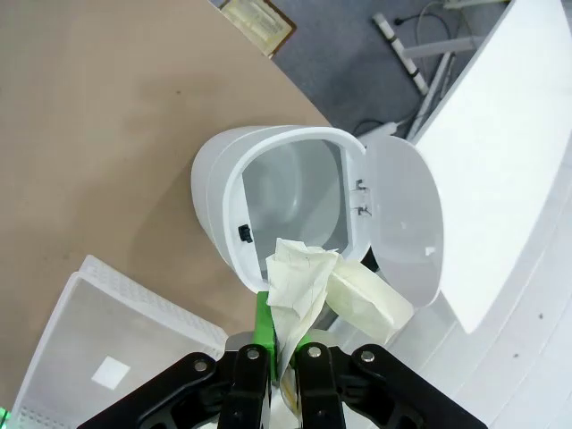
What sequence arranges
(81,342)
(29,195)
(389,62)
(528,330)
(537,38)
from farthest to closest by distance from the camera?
(389,62)
(528,330)
(537,38)
(81,342)
(29,195)

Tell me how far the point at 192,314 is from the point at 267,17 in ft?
3.381

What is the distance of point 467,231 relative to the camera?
1.918 feet

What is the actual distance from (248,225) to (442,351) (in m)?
1.204

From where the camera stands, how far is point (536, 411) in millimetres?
747

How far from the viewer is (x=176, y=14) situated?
269 millimetres

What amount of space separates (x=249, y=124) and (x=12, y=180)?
26.3 centimetres

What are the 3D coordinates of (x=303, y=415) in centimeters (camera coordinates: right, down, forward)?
(0.5, 4.9, 7.2)

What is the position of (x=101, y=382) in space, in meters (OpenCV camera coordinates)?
(-0.239, 0.206, 0.339)

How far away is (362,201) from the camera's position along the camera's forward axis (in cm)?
27.0

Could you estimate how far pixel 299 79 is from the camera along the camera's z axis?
4.109 feet

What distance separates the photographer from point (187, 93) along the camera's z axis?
11.84 inches

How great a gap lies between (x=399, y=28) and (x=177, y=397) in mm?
1801

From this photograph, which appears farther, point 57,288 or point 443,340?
point 443,340

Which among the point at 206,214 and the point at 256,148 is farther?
the point at 206,214

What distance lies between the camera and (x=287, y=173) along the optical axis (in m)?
0.362

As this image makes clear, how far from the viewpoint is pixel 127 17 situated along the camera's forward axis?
0.815ft

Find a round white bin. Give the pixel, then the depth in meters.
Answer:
[269,191], 0.364 meters
